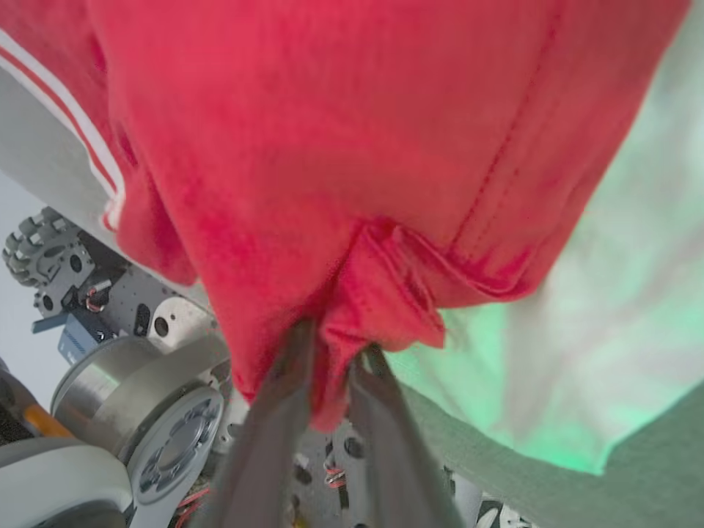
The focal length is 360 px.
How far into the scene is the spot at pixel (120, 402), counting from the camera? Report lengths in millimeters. 329 mm
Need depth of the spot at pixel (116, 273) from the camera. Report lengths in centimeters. 46 cm
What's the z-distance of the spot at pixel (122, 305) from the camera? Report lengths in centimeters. 47 cm
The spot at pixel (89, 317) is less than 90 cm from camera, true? Yes
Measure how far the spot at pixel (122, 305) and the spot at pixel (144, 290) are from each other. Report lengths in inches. 2 in
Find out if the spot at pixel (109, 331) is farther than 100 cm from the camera No
